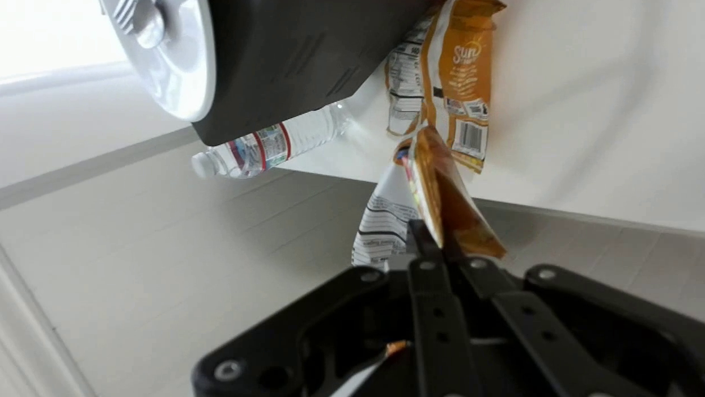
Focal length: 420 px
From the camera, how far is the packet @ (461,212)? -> 155 mm
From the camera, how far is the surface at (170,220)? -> 883 mm
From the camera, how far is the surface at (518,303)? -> 100 mm
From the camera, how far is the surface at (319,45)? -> 306 mm
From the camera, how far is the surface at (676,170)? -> 299 mm
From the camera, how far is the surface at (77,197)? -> 757 mm
